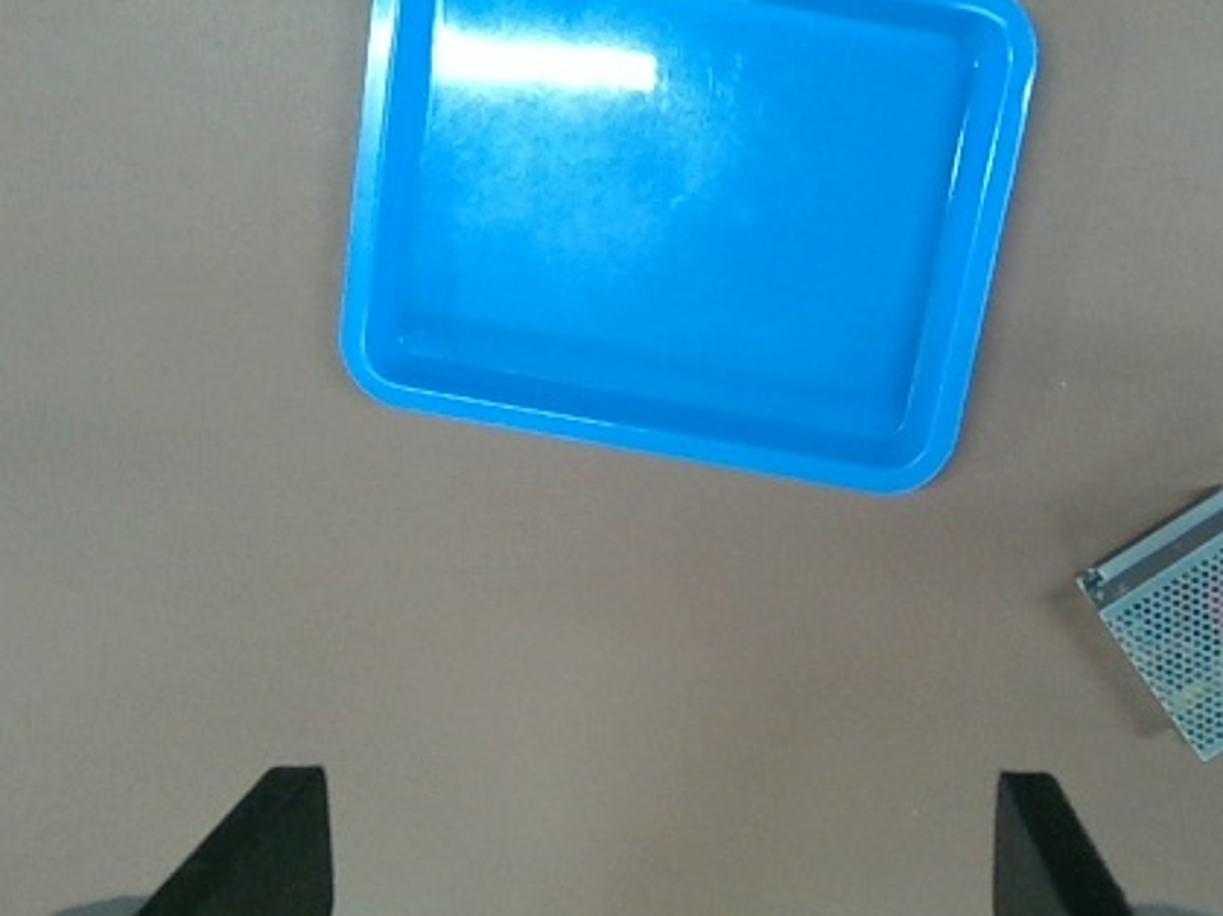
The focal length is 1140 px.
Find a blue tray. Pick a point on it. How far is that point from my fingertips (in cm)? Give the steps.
Where the fingertips would meet: at (662, 834), depth ≈ 16.4 cm
Blue tray: at (681, 176), depth ≈ 60.6 cm
Forward = object depth − fingertip depth = 60.6 − 16.4 = 44.2 cm
Right of the fingertips ≈ -1.7 cm
Down from the fingertips ≈ -18.5 cm
Distance = √(forward² + right² + down²) = √(44.2² + (-1.7)² + (-18.5)²) = 47.9 cm
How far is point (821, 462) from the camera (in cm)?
60.8
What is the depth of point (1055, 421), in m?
0.627
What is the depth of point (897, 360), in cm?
62.3
